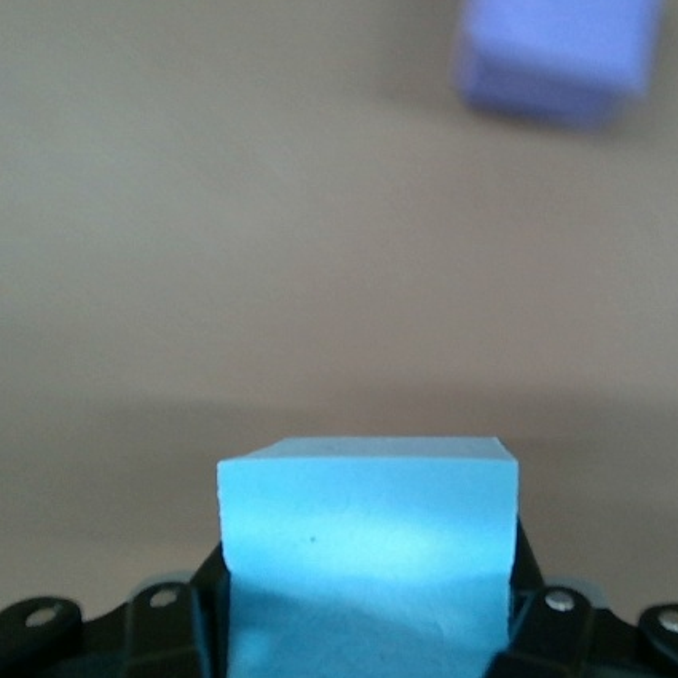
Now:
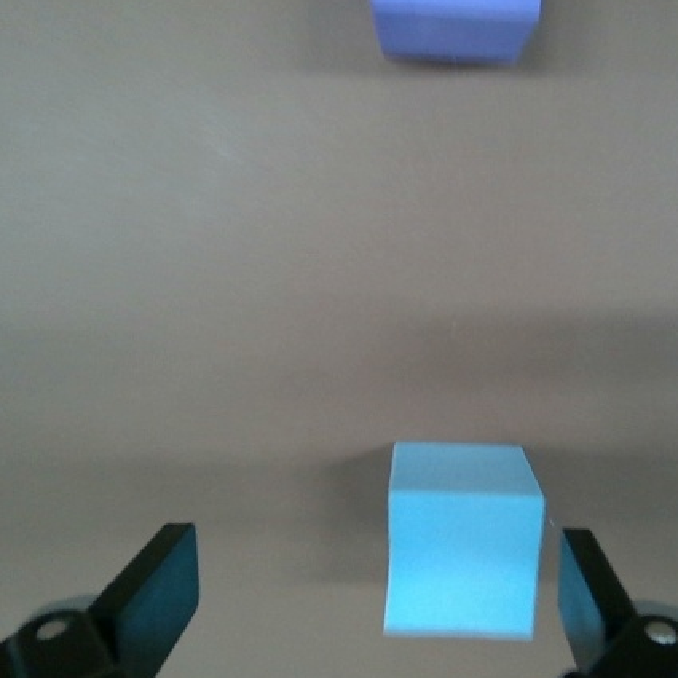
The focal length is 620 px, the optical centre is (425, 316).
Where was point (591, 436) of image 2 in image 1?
[613, 518]
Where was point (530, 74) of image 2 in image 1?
[601, 140]
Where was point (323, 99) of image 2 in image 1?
[391, 131]
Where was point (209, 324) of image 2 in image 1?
[232, 343]
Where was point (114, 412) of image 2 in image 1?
[110, 423]
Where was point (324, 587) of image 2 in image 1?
hidden
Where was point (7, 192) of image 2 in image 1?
[43, 172]
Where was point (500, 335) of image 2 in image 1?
[534, 399]
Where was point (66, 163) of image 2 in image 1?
[112, 152]
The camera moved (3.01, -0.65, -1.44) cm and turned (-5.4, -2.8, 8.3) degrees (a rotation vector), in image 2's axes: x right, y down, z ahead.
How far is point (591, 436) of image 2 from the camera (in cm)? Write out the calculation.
In image 1: (613, 518)
Lens distortion: small
Corrected for the turn = (613, 518) rotated by (5.4, 2.8, -8.3) degrees = (665, 427)
Shift in x = 665 - 591 = 74 px
Pixels from centre = 665 - 425 = 240 px
Depth = (focal length * move right - pixels from centre * move ahead) / shift = (620 * 3.01 - 240 * (-1.44)) / 74 = (1866.2 - (-345.6)) / 74 = 2211.8 / 74 = 29.9 cm
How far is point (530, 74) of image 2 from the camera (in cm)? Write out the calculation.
In image 1: (601, 140)
Lens distortion: small
Corrected for the turn = (601, 140) rotated by (5.4, 2.8, -8.3) degrees = (608, 45)
Shift in x = 608 - 530 = 78 px
Pixels from centre = 608 - 425 = 183 px
Depth = (focal length * move right - pixels from centre * move ahead) / shift = (620 * 3.01 - 183 * (-1.44)) / 78 = (1866.2 - (-263.52)) / 78 = 2129.72 / 78 = 27.3 cm
